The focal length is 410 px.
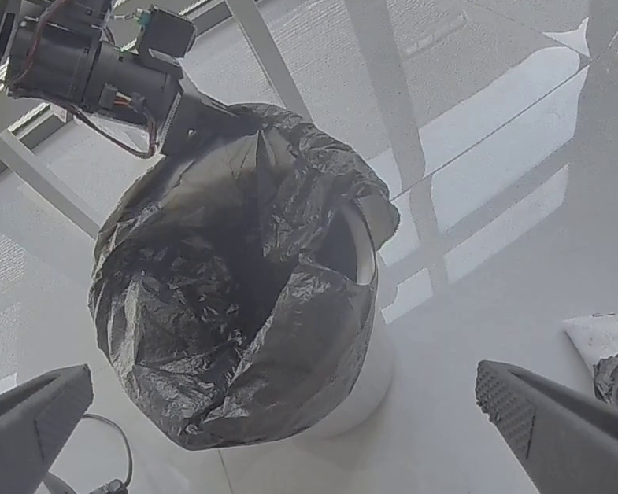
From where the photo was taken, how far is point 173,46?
263mm

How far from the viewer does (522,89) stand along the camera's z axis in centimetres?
60.0

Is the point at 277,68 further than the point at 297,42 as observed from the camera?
No

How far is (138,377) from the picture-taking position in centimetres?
26.8

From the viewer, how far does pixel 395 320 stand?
0.502 m

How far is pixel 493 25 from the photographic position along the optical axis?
0.701m

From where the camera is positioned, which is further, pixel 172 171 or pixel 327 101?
pixel 327 101

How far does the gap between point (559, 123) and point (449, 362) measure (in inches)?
15.25

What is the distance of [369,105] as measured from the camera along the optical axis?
70.8 centimetres

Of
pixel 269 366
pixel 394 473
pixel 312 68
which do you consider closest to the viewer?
pixel 269 366

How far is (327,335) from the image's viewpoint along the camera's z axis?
0.825ft

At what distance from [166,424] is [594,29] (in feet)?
2.865

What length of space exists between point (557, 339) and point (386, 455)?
22.2 centimetres

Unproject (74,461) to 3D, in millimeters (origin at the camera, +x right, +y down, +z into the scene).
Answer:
(-345, 341, 542)

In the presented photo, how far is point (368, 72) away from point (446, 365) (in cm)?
56.5

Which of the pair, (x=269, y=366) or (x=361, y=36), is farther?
(x=361, y=36)

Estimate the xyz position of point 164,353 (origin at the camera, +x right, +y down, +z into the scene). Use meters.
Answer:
(-0.102, 0.079, 0.284)

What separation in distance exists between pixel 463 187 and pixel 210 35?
0.932 meters

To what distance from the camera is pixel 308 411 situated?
0.871 ft

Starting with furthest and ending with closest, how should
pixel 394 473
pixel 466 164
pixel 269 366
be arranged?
pixel 466 164, pixel 394 473, pixel 269 366

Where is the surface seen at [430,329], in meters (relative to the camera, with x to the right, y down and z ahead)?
(0.143, 0.099, 0.481)

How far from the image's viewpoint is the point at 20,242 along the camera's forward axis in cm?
89.3

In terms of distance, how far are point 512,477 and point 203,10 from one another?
1285 mm
